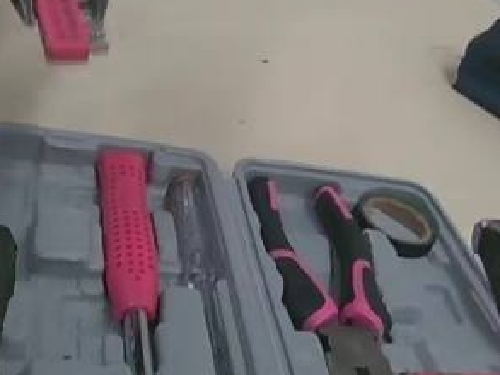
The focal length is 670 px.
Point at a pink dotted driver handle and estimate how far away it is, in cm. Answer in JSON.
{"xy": [130, 258], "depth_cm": 26.5}
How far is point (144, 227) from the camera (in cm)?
28.1
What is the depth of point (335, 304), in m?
0.286
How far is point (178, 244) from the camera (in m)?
0.293
